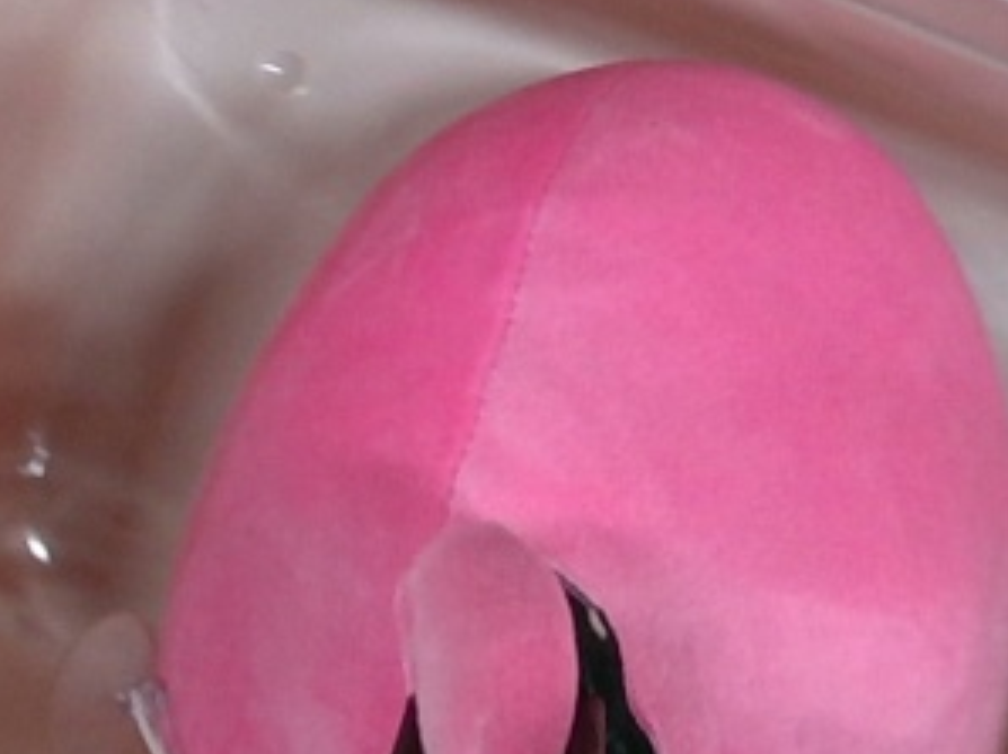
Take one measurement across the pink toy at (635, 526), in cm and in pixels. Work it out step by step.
True span ≈ 14.4 cm
Opposite edges: (169, 713), (998, 382)
Apparent span = √((998 − 169)² + (713 − 382)²) = 893 px
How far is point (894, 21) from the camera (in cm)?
20.1
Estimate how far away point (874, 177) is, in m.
0.227
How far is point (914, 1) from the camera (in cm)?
18.5
